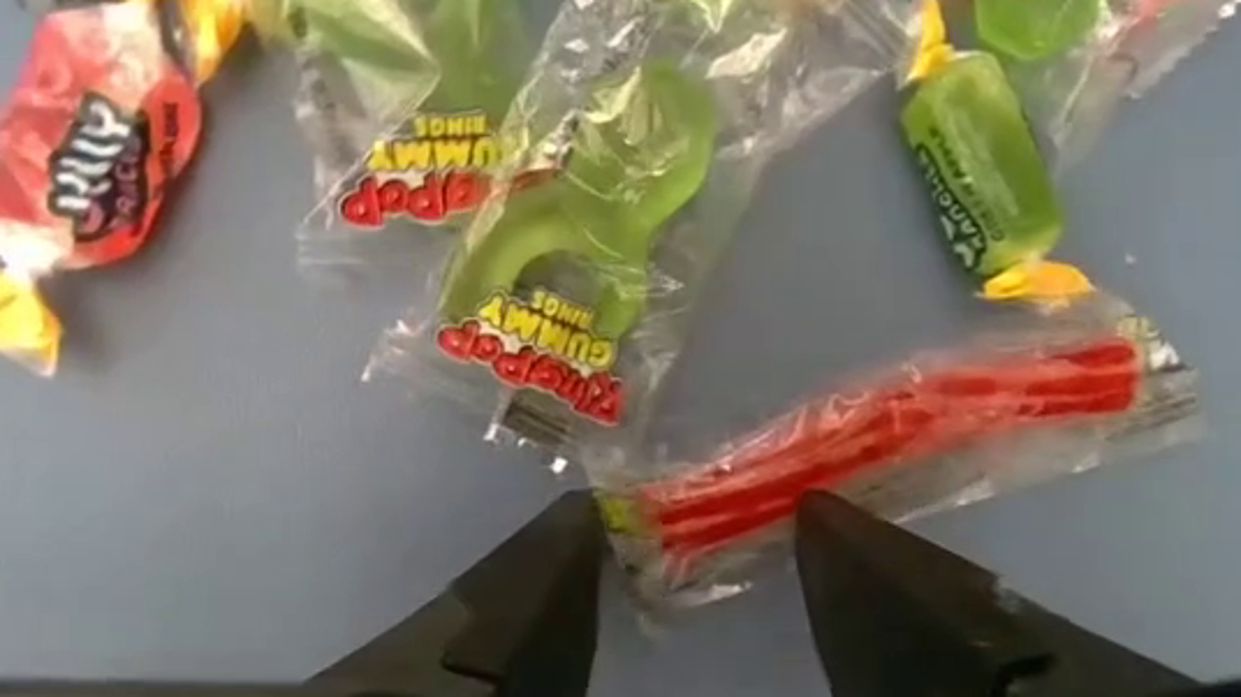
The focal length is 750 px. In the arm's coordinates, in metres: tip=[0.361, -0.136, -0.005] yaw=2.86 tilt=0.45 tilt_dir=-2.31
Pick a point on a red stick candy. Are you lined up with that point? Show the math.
Red stick candy: at (901, 436)
Going straight down, the gripper lands at: (700, 539)
Gap right in the picture: about 0.031 m
Gap up in the picture: about 0.015 m
Picture right, in the arm's axes = (cos(yaw), sin(yaw)) = (cos(2.86), sin(2.86)) = (-0.961, 0.278)
Picture up, in the arm's axes = (-sin(yaw), cos(yaw)) = (-0.278, -0.961)
Move = gap right * picture right + gap up * picture up = 0.031 * (-0.961, 0.278) + 0.015 * (-0.278, -0.961) = (-0.034, -0.006) m
Goal = tip + move = (0.361, -0.136) + (-0.034, -0.006) = (0.327, -0.142) m
Length of the move = sqrt((-0.034)^2 + (-0.006)^2) = 0.035 m
Lined up (within 0.02 m)? 0.035 >= 0.02, so no
